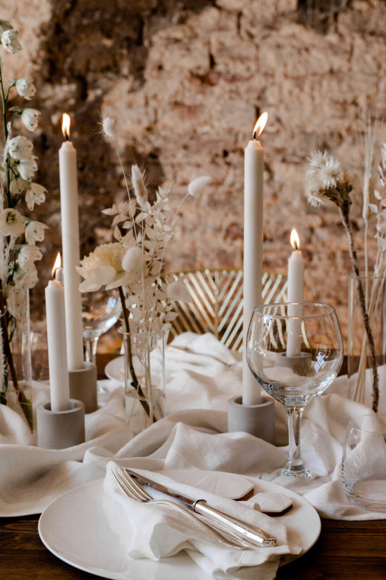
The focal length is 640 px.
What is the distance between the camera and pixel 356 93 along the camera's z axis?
2.53m

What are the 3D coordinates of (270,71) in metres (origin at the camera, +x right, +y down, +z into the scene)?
(0.31, -0.87, 2.55)

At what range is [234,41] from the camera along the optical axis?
253 cm

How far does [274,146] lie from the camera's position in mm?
2582

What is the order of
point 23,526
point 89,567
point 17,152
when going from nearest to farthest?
point 89,567 < point 23,526 < point 17,152

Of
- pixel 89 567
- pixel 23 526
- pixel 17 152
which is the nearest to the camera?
pixel 89 567

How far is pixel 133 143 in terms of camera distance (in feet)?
8.55

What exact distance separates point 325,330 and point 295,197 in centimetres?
195

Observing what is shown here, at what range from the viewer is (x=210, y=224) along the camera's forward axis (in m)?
2.65

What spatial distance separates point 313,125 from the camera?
256 cm

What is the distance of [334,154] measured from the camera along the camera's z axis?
8.49 feet

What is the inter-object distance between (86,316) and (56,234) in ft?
5.03

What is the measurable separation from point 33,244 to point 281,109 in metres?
1.84

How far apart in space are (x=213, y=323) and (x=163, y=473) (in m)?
1.59

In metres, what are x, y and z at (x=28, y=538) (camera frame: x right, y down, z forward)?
(-0.17, 0.25, 0.66)

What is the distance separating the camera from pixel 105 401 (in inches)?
42.7

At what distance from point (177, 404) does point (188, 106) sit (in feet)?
5.86

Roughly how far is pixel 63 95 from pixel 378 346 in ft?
6.59

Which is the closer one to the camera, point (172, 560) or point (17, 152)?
point (172, 560)

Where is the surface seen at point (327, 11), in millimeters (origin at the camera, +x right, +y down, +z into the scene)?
(527, -1089, 2489)

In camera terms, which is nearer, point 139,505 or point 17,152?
point 139,505

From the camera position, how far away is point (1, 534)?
2.20ft

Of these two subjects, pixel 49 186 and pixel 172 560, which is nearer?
pixel 172 560
